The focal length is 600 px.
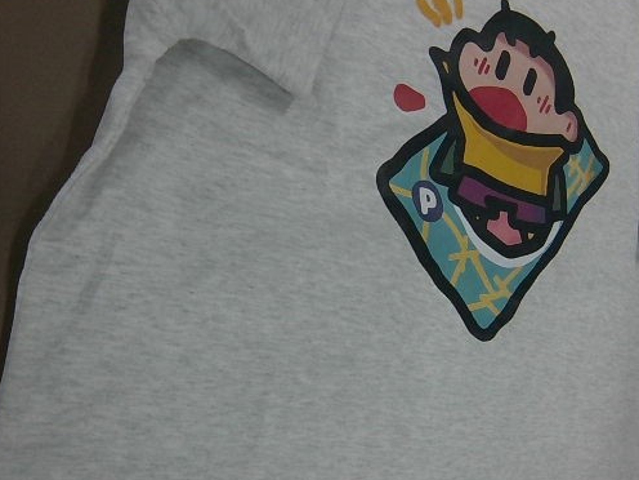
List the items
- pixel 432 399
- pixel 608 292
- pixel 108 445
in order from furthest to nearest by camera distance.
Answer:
pixel 608 292 > pixel 432 399 > pixel 108 445

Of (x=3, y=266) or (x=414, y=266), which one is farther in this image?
(x=414, y=266)

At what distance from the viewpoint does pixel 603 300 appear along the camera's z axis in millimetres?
449

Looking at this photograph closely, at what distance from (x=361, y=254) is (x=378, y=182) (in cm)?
4.1

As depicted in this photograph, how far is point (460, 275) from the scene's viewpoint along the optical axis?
36.7 centimetres

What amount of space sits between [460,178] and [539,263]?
9.2 cm

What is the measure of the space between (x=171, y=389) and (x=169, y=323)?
0.097 feet

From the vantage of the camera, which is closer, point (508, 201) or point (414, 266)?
point (414, 266)

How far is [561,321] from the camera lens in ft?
1.38

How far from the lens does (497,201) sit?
0.39 m

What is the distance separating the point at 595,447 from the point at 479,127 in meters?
0.26

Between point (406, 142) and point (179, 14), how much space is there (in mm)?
144

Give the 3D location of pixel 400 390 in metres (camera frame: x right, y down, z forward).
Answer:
(0.046, 0.086, 0.339)

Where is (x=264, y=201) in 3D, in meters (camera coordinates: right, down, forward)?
(-0.027, -0.018, 0.292)

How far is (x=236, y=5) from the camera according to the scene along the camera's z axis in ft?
0.90

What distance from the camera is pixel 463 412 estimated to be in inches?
14.45

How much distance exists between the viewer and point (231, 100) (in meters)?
0.28

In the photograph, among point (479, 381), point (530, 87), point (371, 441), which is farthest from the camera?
point (530, 87)

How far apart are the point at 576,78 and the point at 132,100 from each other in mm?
325

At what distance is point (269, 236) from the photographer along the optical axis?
293mm

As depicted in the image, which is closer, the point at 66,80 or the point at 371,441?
the point at 66,80

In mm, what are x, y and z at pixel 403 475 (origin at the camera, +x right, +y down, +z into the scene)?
(48, 135, 341)

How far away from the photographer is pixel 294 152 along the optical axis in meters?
0.30
